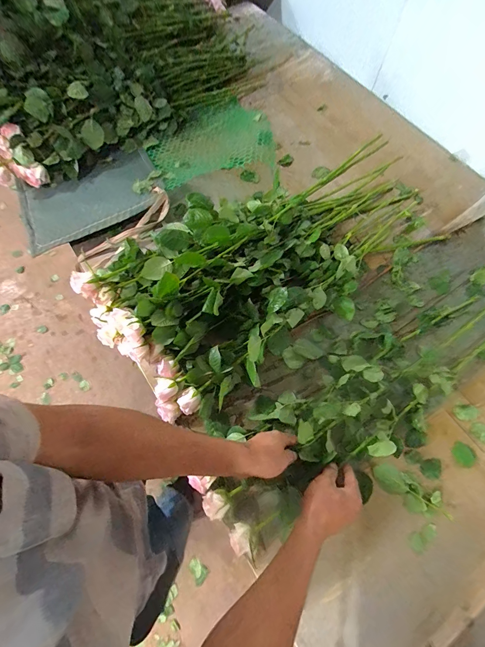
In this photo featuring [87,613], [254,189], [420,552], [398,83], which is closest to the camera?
[87,613]

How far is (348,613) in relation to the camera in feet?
1.580

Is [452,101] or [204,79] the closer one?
[204,79]

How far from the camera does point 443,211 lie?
76.8 centimetres

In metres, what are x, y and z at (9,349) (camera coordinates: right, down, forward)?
(-0.982, 0.108, 1.325)

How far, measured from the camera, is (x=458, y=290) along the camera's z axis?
2.255ft

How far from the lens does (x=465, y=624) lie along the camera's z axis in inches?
18.73

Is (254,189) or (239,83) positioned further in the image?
(239,83)

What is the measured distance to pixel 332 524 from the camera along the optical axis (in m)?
0.444

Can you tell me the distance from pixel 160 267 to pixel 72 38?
544 mm

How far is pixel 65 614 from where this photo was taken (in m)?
0.228

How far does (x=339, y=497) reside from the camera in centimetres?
46.0

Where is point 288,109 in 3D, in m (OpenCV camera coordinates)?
(0.131, -0.613, 0.899)

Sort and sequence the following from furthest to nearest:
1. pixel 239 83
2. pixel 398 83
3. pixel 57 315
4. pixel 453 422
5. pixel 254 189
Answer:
pixel 57 315 → pixel 398 83 → pixel 239 83 → pixel 254 189 → pixel 453 422

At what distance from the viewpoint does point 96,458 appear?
344mm

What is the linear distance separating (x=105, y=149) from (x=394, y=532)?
999mm

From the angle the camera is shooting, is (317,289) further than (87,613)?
Yes

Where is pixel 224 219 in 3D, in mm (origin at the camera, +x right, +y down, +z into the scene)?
(-35, -205, 620)

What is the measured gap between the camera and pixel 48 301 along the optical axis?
140.9 cm

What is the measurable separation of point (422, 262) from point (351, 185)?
250mm

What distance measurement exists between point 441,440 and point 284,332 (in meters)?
0.349

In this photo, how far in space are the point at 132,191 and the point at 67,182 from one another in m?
0.171

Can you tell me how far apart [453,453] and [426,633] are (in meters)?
0.272
